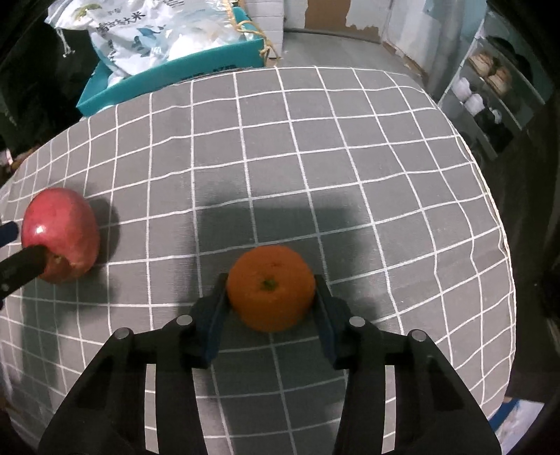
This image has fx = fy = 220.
Let me know the depth of the teal bin at (244, 54).
A: 19.1 inches B: 10.5 inches
Answer:
B
Estimate the small orange at (271, 285)'s real width, not how big it looks in the image.
A: 1.5 inches B: 0.3 inches C: 0.7 inches
Answer:
A
